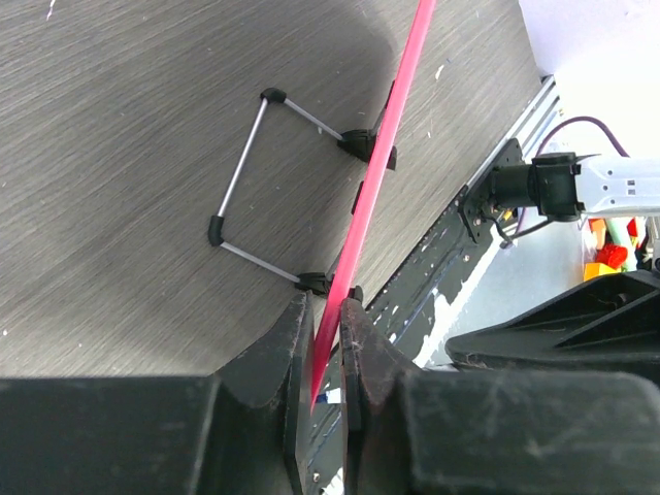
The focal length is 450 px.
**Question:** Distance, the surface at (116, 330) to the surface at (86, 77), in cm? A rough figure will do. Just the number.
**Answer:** 18

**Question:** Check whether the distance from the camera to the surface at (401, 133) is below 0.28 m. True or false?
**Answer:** False.

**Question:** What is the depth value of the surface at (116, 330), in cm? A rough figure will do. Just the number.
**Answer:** 33

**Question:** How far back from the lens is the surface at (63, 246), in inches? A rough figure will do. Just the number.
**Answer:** 12

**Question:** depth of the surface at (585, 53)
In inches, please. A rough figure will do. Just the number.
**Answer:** 30

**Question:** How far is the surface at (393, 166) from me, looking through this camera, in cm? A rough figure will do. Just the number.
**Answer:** 51

